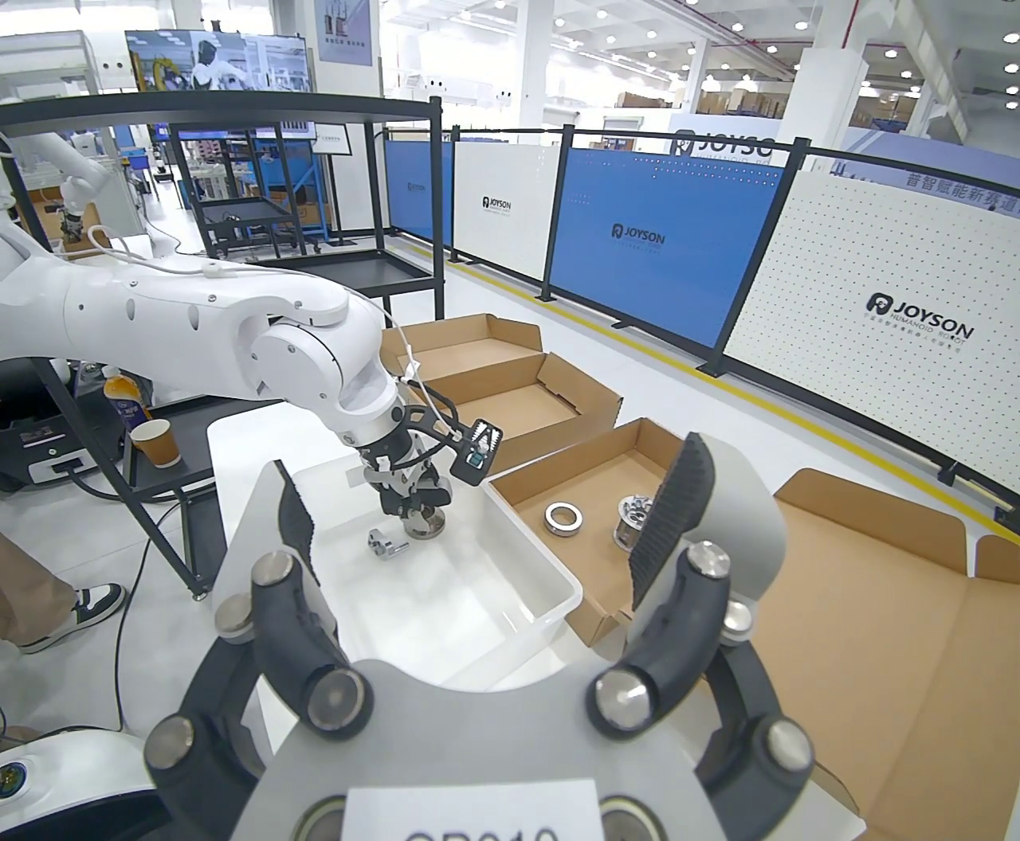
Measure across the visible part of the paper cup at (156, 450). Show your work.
True span: about 10.5 cm
Edge pixels: (147, 421), (162, 468)
Apparent span = sqrt((162 - 147)^2 + (468 - 421)^2) = 49 px
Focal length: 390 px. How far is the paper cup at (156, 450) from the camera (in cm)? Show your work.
Distance = focal length * true span / apparent span = 390 * 10.5 / 49 = 83.6 cm
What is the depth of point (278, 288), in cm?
29.5
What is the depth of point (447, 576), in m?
0.43
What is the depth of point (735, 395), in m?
1.79
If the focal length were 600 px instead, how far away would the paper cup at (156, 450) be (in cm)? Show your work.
Distance = focal length * true span / apparent span = 600 * 10.5 / 49 = 128.6 cm
